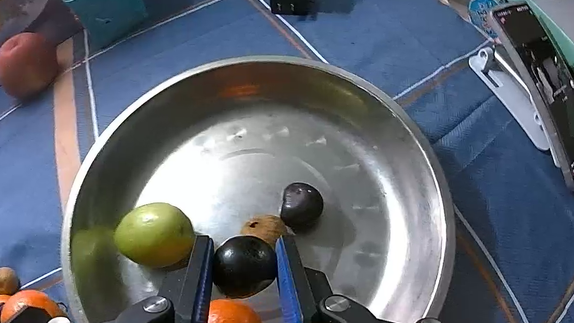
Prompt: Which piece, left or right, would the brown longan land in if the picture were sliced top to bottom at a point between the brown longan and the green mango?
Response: right

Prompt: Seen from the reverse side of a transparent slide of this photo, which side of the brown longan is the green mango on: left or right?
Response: right

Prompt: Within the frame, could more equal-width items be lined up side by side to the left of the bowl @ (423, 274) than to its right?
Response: yes

